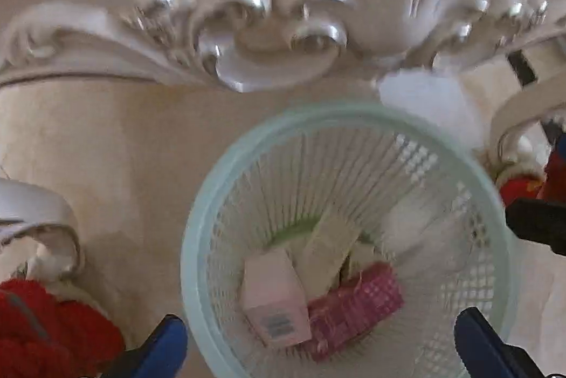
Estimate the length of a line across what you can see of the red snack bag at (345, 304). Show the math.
Real size ≈ 5.6 cm
Edge pixels: (336, 289), (363, 333)
Apparent size = sqrt((363 - 336)^2 + (333 - 289)^2) = 52 px
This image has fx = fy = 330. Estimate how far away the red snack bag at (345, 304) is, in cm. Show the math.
Depth = focal length * real size / apparent size = 330 * 5.6 / 52 = 35.5 cm
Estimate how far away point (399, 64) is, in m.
0.183
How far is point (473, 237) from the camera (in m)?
0.269
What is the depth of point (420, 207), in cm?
30.2
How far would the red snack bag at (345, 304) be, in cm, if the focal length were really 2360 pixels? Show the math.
Depth = focal length * real size / apparent size = 2360 * 5.6 / 52 = 254.2 cm
